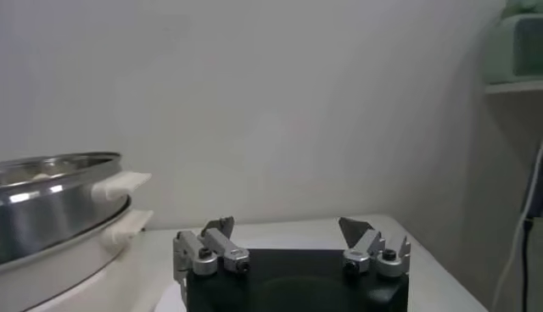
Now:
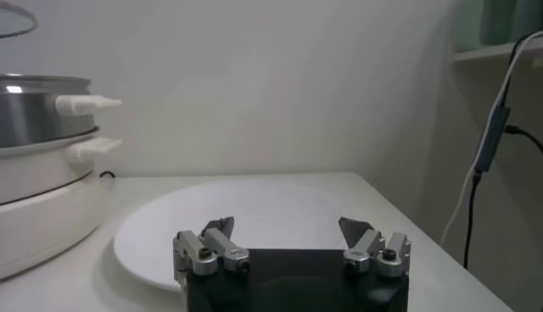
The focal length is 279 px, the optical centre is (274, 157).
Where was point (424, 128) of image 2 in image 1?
[460, 165]
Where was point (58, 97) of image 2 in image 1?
[93, 187]
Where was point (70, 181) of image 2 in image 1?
[106, 263]
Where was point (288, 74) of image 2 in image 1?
[312, 120]
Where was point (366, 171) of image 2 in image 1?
[399, 213]
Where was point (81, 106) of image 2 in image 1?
[114, 192]
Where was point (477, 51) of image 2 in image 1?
[513, 85]
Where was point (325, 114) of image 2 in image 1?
[352, 157]
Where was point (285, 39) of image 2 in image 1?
[307, 87]
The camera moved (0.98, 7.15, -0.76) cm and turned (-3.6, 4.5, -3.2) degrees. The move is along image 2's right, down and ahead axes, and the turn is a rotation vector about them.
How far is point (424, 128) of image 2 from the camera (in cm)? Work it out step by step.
Same point in image 1: (460, 165)
Lens distortion: small
Without the rotation = (460, 165) rotated by (3.6, -4.5, 3.2) degrees = (430, 157)
Parallax in y = 157 - 128 = 29 px
Pixels from centre = 157 - 157 = 0 px
Depth = (focal length * move down - pixels from centre * move ahead) / parallax = (279 * 7.15 - 0 * (-0.76)) / 29 = (1994.85 - 0) / 29 = 1994.85 / 29 = 68.8 cm
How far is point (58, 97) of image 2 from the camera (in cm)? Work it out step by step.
Same point in image 1: (93, 187)
Lens distortion: small
Without the rotation = (93, 187) rotated by (3.6, -4.5, 3.2) degrees = (60, 159)
Parallax in y = 159 - 97 = 62 px
Pixels from centre = 159 - 157 = 2 px
Depth = (focal length * move down - pixels from centre * move ahead) / parallax = (279 * 7.15 - 2 * (-0.76)) / 62 = (1994.85 - (-1.52)) / 62 = 1996.37 / 62 = 32.2 cm
